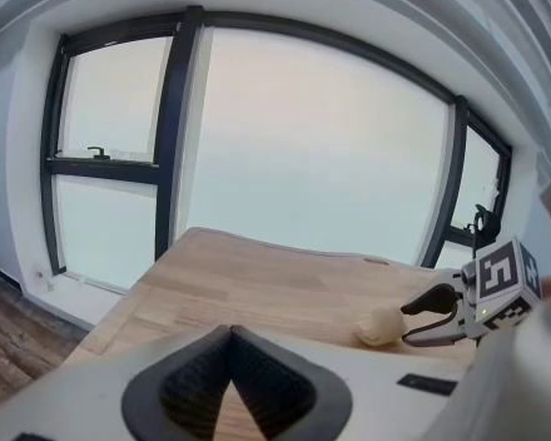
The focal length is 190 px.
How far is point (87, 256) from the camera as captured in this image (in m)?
0.818

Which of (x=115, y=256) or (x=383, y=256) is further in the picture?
(x=383, y=256)

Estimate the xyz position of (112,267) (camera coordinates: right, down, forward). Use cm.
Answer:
(-98.3, 29.3, 85.8)

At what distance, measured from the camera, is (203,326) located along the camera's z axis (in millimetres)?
224

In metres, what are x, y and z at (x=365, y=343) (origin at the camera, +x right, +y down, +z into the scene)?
(0.152, 0.193, 0.271)

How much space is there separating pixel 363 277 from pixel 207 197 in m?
0.755

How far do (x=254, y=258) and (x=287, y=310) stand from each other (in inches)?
7.64

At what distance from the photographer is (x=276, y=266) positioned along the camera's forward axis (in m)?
0.468

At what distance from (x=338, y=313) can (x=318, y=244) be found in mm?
729

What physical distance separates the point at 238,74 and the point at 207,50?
0.211 m

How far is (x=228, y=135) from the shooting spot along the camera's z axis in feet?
2.775

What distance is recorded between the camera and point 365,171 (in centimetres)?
99.5

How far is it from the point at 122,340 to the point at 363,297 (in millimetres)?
467

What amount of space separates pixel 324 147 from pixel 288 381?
0.997 meters

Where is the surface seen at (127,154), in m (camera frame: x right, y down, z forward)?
(-0.753, -0.361, 0.762)

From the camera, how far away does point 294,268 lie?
1.577 feet

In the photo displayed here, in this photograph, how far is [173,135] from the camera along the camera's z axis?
0.707 m

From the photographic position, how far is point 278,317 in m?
0.289

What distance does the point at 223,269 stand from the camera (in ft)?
1.260

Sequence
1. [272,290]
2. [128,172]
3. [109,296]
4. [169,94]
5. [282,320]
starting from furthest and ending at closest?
[109,296], [128,172], [169,94], [272,290], [282,320]

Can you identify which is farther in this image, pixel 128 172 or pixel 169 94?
pixel 128 172

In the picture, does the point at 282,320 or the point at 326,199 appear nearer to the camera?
the point at 282,320

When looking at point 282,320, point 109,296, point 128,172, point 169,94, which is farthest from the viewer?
point 109,296
